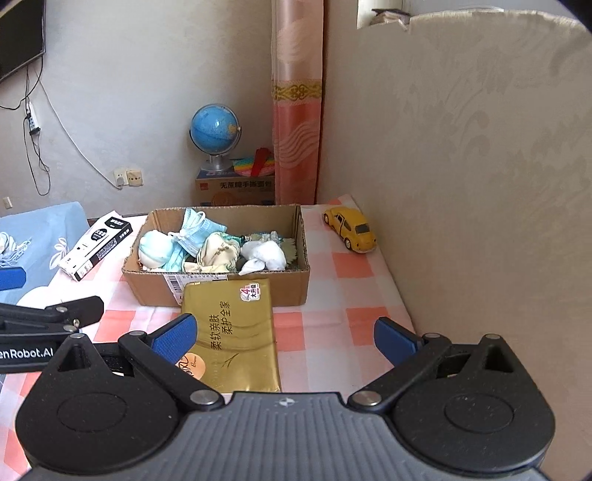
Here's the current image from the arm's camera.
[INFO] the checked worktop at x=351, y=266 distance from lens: 40.2cm
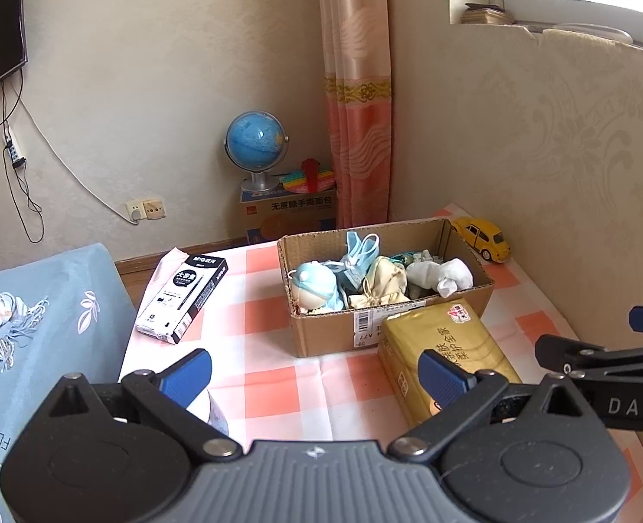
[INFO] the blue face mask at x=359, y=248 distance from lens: 35.0cm
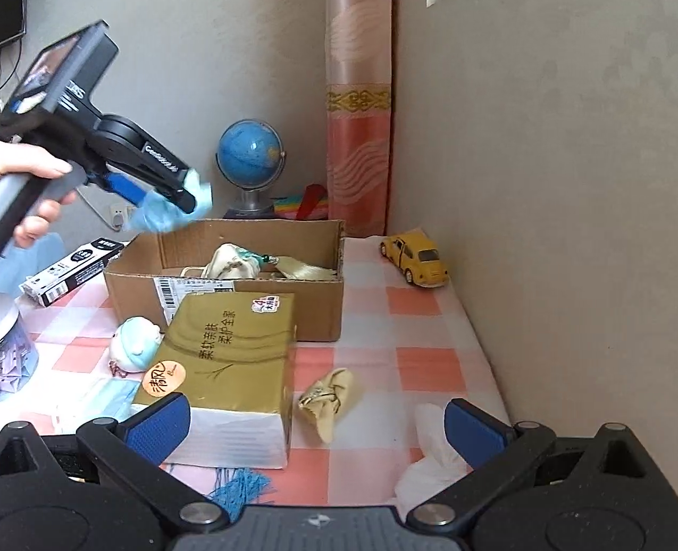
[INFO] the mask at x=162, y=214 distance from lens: 32.3cm
